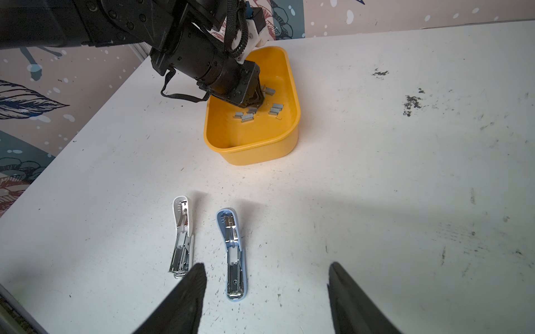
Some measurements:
As viewed by the camera, the gripper fingers sit, relative to the open blue stapler near 235,254, on the right.
The answer for where the open blue stapler near 235,254 is vertically in the image relative to the yellow tray near 260,153 is down.
